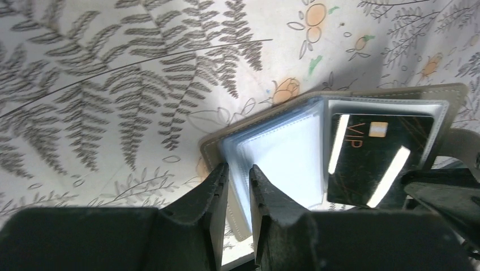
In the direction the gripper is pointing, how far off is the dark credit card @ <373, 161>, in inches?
Projected onto the approach axis, the distance from the fingertips to the dark credit card @ <373, 161> comes to 0.4 in.
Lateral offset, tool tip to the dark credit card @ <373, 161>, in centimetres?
Measured sideways from the fingers, the position of the dark credit card @ <373, 161> is 8.9 cm to the right.
